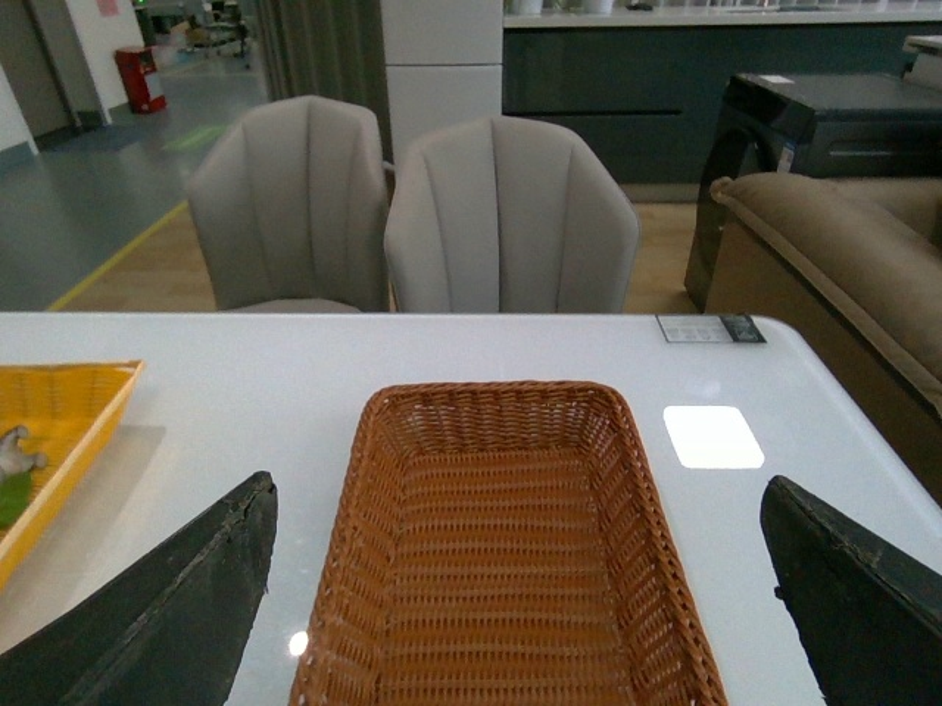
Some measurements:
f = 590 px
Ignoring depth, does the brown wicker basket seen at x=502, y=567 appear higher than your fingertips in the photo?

no

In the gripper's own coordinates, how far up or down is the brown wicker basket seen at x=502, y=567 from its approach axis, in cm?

down by 30.6 centimetres

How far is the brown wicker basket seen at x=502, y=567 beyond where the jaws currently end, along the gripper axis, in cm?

about 24.4 centimetres

